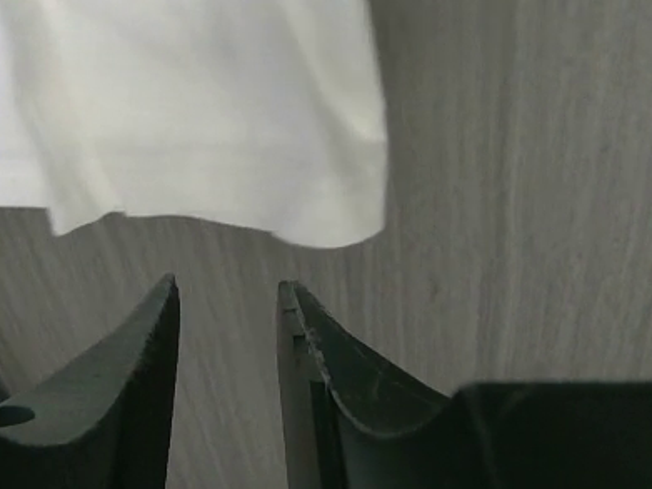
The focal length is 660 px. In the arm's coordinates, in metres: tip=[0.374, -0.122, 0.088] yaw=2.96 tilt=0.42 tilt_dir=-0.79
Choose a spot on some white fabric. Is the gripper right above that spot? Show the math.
White fabric: pixel (175, 65)
Where the gripper would land: (315, 132)
Gap right in the image ~ -0.047 m
Gap up in the image ~ 0.016 m
Image right, in the arm's axes = (cos(yaw), sin(yaw)) = (cos(2.96), sin(2.96)) = (-0.984, 0.181)
Image up, in the arm's axes = (-sin(yaw), cos(yaw)) = (-0.181, -0.984)
Move = gap right * image right + gap up * image up = -0.047 * (-0.984, 0.181) + 0.016 * (-0.181, -0.984) = (0.043, -0.024) m
Target = tip + move = (0.374, -0.122) + (0.043, -0.024) = (0.417, -0.146) m
Distance to move = sqrt(0.043**2 + (-0.024)**2) = 0.049 m
Lined up (within 0.02 m)? 0.049 >= 0.02, so no
